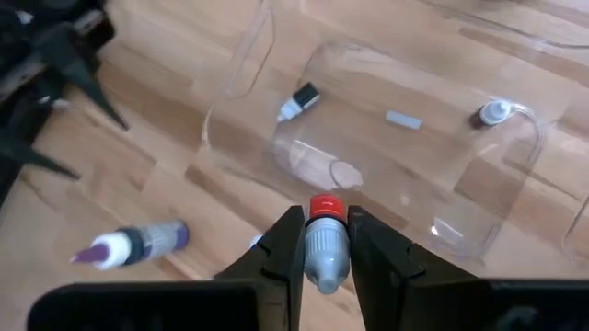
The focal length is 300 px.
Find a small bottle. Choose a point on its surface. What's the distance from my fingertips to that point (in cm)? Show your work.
Where the fingertips would meet: at (328, 217), depth ≈ 10.9 cm
Small bottle: at (133, 245), depth ≈ 25.7 cm
Ahead = object depth − fingertip depth = 25.7 − 10.9 = 14.8 cm
Right of the fingertips ≈ -15.4 cm
Down from the fingertips ≈ 5.0 cm
Distance = √(ahead² + right² + down²) = √(14.8² + (-15.4)² + 5.0²) = 21.9 cm
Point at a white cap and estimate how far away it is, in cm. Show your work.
Position in the image: (495, 111)
Edge pixels: (491, 101), (501, 121)
Apparent size = √((501 − 491)² + (121 − 101)²) = 22 px
Actual size ≈ 1.8 cm
Depth = focal length × actual size / apparent size = 300 × 1.8 / 22 = 24.5 cm
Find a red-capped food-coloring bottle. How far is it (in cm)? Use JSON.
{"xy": [326, 233], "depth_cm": 9.1}
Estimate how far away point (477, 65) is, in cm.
27.3
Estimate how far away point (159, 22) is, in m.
0.362
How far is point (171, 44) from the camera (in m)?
0.356
